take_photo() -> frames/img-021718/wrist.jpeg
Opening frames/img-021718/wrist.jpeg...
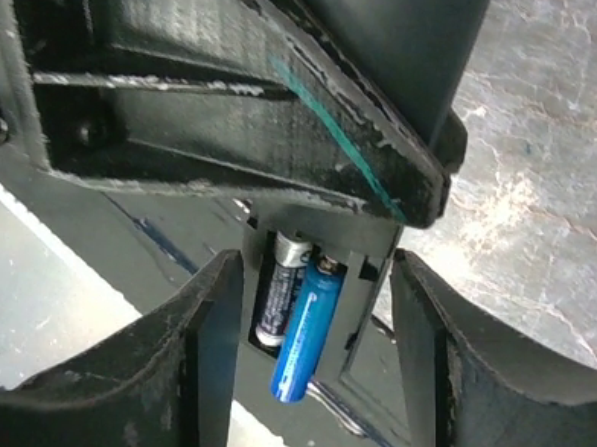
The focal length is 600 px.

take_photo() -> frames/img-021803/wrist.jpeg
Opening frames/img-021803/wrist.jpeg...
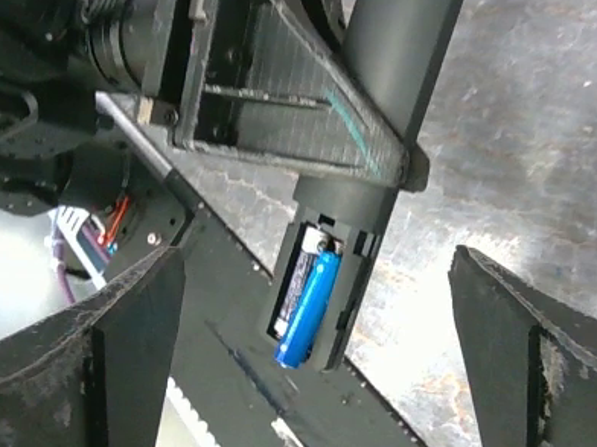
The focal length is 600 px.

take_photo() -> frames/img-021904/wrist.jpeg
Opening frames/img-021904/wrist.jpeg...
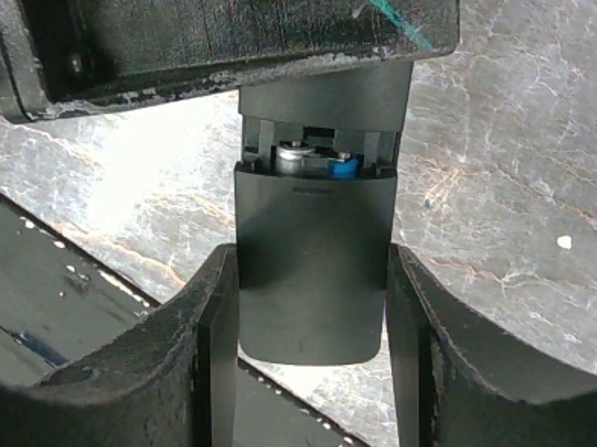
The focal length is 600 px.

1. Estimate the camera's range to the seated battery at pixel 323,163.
About 5.4 in.
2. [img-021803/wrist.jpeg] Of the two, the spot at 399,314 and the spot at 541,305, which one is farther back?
The spot at 399,314.
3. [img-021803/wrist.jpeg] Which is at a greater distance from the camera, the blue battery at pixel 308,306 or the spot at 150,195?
The spot at 150,195.
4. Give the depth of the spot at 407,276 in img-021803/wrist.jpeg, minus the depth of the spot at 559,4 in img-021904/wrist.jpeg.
4.2 in.
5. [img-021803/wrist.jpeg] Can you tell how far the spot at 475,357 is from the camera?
About 5.0 in.
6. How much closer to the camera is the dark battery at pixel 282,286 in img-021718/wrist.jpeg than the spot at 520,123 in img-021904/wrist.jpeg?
4.9 in.
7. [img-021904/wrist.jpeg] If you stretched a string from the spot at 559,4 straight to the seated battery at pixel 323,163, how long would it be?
About 7.5 in.
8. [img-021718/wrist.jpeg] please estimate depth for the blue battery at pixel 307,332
About 6.0 in.
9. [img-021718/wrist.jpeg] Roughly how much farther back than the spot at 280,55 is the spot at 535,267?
About 7.5 in.
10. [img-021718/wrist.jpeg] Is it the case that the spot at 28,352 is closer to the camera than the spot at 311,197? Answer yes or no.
No.
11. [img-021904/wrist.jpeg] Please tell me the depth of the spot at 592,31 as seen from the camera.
About 10.4 in.
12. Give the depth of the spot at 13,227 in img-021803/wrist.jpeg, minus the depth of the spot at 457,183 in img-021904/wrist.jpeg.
12.9 in.
